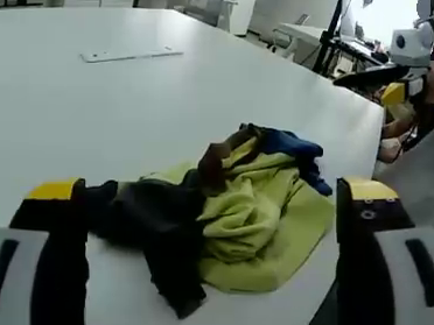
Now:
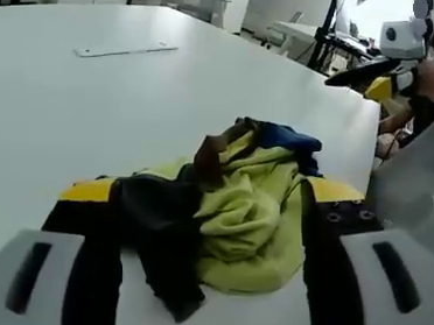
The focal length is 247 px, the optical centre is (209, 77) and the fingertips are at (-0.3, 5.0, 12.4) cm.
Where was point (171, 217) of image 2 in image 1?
[176, 220]
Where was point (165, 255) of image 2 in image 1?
[170, 256]
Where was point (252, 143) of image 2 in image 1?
[255, 149]
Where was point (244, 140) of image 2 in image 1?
[247, 146]
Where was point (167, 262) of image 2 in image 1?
[172, 262]
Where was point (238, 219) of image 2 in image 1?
[239, 223]
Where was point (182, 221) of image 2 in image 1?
[186, 224]
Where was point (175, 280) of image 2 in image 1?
[179, 279]
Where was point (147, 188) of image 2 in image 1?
[154, 193]
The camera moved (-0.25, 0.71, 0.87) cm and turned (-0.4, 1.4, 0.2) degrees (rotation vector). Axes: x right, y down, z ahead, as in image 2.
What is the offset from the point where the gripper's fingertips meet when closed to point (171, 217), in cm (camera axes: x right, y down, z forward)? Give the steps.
Same point in image 1: (176, 220)
Lens distortion: too large to triangulate
Depth ≈ 16.7 cm
Right of the camera ≈ -2.9 cm
Down from the camera ≈ 10.8 cm
Offset = (right, down, depth) - fingertips = (-2.9, 10.8, 16.7) - (-0.3, 5.0, 12.4) = (-2.6, 5.8, 4.3) cm
Between the fingers? no
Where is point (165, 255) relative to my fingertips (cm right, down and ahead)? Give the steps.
Same point in image 1: (170, 256)
Lens distortion: too large to triangulate
Depth ≈ 14.8 cm
Right of the camera ≈ -3.3 cm
Down from the camera ≈ 13.5 cm
Offset = (right, down, depth) - fingertips = (-3.3, 13.5, 14.8) - (-0.3, 5.0, 12.4) = (-3.0, 8.5, 2.4) cm
Between the fingers? no
